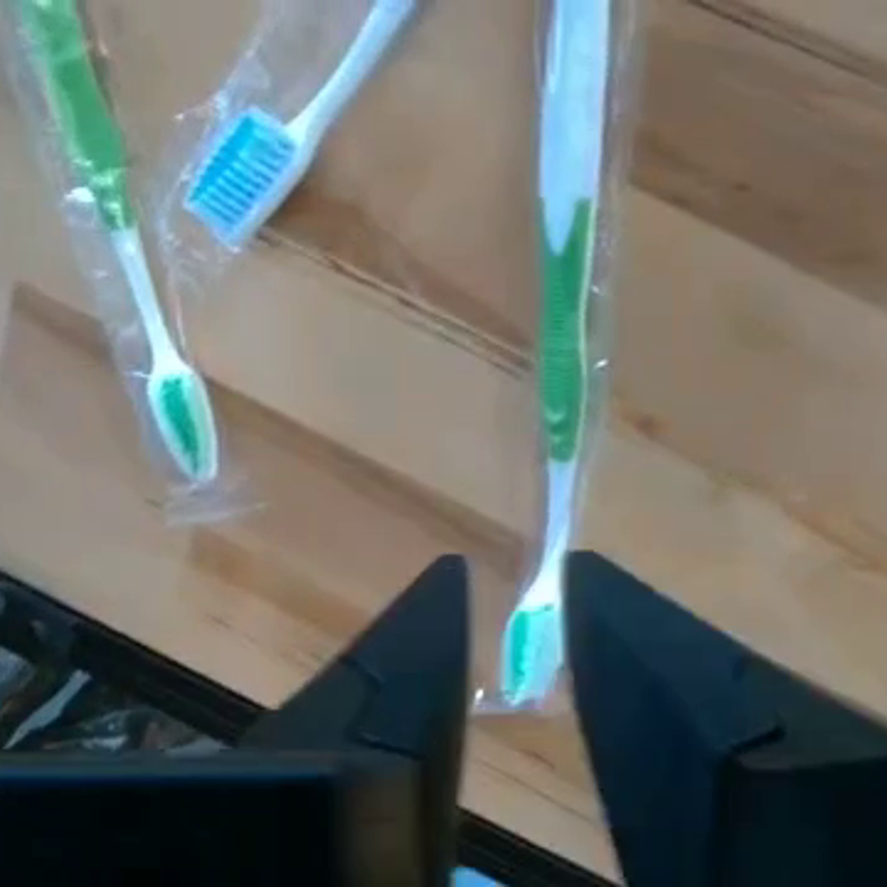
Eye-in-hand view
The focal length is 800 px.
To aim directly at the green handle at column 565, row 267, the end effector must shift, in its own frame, up.
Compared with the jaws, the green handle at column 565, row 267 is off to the right.
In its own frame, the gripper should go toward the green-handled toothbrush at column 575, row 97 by 14 millimeters to the right and 65 millimeters up.
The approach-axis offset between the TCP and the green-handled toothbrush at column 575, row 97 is 83 millimeters.
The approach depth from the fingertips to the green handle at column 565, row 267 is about 84 millimeters.
